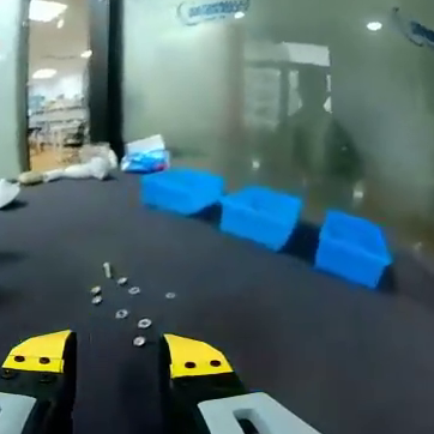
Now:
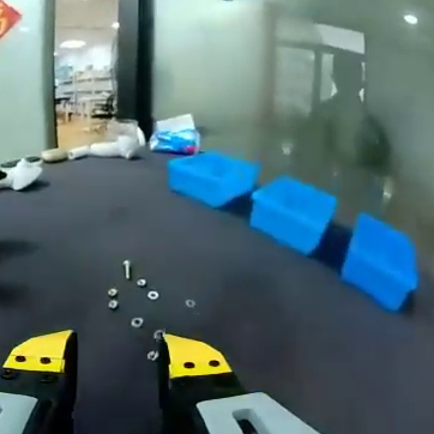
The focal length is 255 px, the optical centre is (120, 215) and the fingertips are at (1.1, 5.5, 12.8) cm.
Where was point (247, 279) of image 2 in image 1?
[222, 274]
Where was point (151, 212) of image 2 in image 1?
[127, 223]
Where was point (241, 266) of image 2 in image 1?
[215, 263]
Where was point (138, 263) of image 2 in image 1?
[118, 264]
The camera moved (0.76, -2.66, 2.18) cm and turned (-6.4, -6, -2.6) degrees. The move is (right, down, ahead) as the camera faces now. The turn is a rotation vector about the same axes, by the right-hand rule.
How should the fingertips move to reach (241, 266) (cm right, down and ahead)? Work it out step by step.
Same point in image 1: (215, 263)
Lens distortion: too large to triangulate
Estimated depth ≈ 27.1 cm
Right of the camera ≈ 14.2 cm
Down from the camera ≈ 6.1 cm
Offset = (right, down, depth) - fingertips = (14.2, 6.1, 27.1) - (1.1, 5.5, 12.8) = (13.1, 0.6, 14.3) cm
Between the fingers? no
